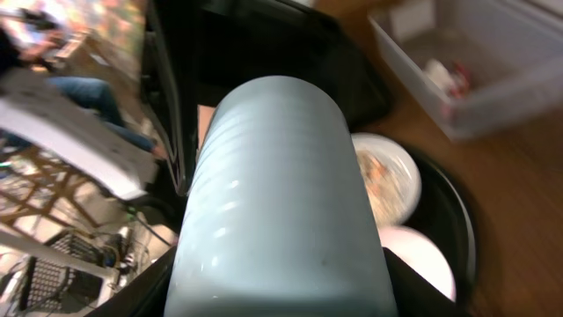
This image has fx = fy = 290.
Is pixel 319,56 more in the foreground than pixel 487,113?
yes
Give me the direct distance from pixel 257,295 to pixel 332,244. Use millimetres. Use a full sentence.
Between pixel 257,295 and pixel 332,244, the distance is 23 mm.
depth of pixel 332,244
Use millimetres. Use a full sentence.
Looking through the camera, pixel 332,244 is about 72 mm away.
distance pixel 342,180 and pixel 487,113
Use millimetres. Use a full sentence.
Pixel 342,180 and pixel 487,113 are 431 mm apart.
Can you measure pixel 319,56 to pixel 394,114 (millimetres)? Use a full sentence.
The Euclidean distance from pixel 319,56 to pixel 394,114 measures 429 mm.
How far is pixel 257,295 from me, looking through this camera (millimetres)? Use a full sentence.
The image puts pixel 257,295 at a depth of 60 mm.
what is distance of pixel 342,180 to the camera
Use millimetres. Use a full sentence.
The scene depth at pixel 342,180 is 91 mm.
